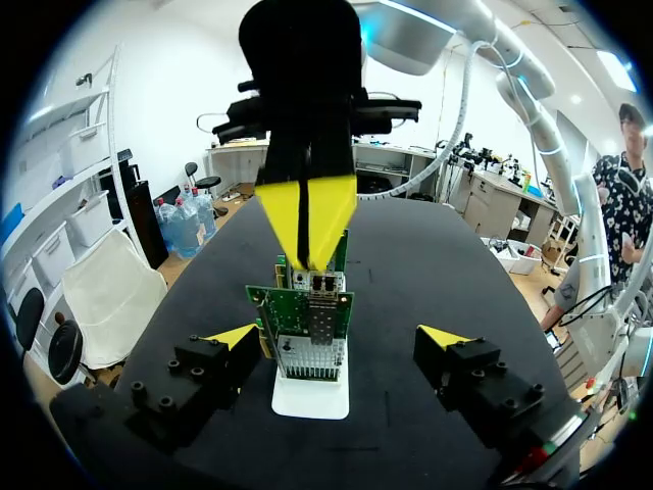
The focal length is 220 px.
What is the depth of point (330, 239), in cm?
9.1
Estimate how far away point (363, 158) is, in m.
2.635
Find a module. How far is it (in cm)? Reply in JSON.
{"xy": [302, 322], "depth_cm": 13.6}
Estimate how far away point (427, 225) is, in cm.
54.8
